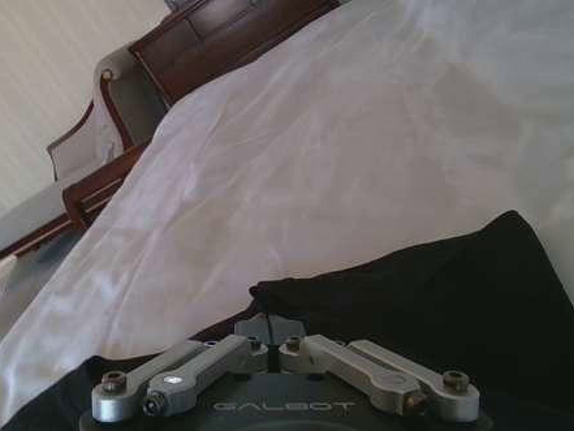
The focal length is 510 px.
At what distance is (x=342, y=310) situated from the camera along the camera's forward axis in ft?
1.088

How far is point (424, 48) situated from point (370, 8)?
50.0cm

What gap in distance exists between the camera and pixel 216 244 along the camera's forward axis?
51.0 centimetres

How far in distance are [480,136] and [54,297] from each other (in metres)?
0.559

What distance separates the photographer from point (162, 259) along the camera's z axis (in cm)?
53.3

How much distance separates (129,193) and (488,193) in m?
0.743

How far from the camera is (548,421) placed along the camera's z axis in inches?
8.76

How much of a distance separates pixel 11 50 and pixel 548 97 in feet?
12.551

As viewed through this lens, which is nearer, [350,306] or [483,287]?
[483,287]

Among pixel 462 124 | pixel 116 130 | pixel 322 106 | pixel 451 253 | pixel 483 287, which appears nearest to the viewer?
pixel 483 287

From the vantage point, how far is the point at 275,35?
286.7cm

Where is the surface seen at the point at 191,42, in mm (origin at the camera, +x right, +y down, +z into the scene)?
(-548, -996, 2891)

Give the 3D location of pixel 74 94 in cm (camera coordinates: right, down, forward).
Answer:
(-152.9, -87.4, 355.0)

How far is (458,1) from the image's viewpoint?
2.352 ft

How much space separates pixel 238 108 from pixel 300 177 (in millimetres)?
460

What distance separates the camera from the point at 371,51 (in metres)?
0.802

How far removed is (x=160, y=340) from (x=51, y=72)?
361.9 cm

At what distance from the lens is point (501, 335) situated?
0.264 metres

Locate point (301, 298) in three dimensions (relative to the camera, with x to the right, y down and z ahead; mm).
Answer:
(9, 59, 364)

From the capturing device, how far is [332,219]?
44.0cm

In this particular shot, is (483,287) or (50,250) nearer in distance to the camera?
(483,287)

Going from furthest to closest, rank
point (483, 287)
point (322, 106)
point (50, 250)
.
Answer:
point (50, 250) > point (322, 106) > point (483, 287)

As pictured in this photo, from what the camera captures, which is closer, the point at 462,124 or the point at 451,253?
the point at 451,253
